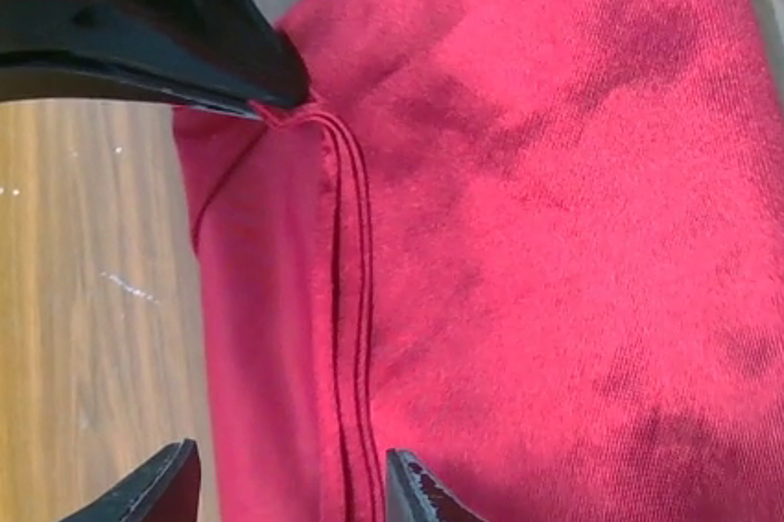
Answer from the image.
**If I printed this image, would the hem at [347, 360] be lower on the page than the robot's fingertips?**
No.

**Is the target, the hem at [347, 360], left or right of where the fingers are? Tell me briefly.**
Right, that's it.

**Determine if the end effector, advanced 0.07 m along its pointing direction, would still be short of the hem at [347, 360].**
No

